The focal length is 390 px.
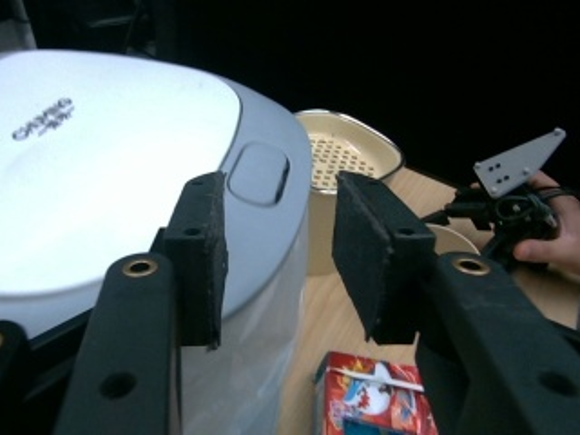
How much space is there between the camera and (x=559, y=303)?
478 millimetres

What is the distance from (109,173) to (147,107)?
0.170 feet

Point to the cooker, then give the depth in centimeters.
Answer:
(31, 164), 14.2 centimeters

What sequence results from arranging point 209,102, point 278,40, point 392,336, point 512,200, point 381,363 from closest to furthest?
point 392,336
point 209,102
point 381,363
point 512,200
point 278,40

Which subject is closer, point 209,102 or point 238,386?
point 238,386

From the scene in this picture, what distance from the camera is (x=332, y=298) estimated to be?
434 millimetres

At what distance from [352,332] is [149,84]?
12.13 inches

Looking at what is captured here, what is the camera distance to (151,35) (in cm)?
207.2

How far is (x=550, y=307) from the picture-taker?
18.53 inches

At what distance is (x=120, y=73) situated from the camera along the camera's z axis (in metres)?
0.208

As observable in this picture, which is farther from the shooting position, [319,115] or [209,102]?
[319,115]

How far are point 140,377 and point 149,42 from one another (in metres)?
2.462

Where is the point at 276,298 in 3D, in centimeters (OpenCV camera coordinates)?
(-0.5, 3.0, 14.8)

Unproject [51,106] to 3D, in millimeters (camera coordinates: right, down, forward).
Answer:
(-111, -52, 173)

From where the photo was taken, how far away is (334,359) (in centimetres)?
32.8

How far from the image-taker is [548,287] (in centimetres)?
49.5

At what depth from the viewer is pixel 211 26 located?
5.237 feet

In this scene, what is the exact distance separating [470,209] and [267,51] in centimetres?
119.7
